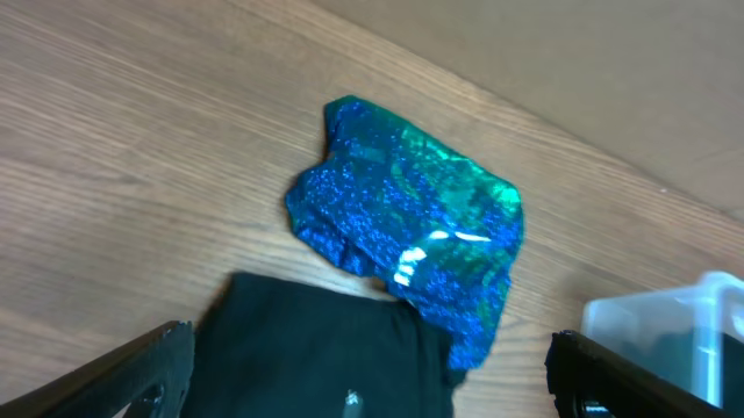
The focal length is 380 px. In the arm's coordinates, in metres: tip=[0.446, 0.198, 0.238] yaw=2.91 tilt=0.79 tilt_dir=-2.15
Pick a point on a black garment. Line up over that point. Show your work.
Black garment: at (308, 348)
Spot straight below the gripper: (280, 324)
Offset right in the image: about 0.023 m
Offset up in the image: about -0.018 m
Image right, in the arm's axes = (cos(yaw), sin(yaw)) = (cos(2.91), sin(2.91)) = (-0.973, 0.230)
Image up, in the arm's axes = (-sin(yaw), cos(yaw)) = (-0.230, -0.973)
Move = offset right * image right + offset up * image up = 0.023 * (-0.973, 0.230) + (-0.018) * (-0.230, -0.973) = (-0.018, 0.023) m
Goal = tip + move = (0.446, 0.198) + (-0.018, 0.023) = (0.428, 0.221) m
Distance to move = sqrt((-0.018)^2 + 0.023^2) = 0.029 m
Lined up before moving (within 0.02 m)? 0.029 >= 0.02, so no
